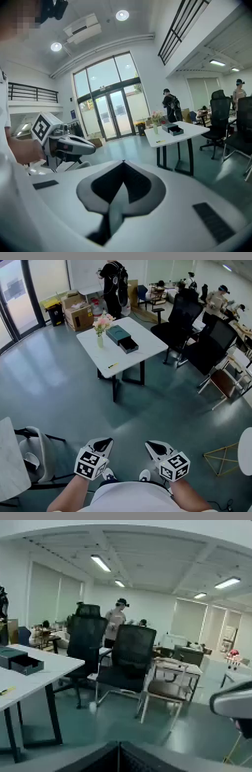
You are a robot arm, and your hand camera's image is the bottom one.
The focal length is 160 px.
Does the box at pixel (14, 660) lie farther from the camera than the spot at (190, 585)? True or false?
False.
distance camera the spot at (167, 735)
~158 cm.
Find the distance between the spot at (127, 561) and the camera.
~449 cm.
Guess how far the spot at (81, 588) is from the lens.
~534 cm.
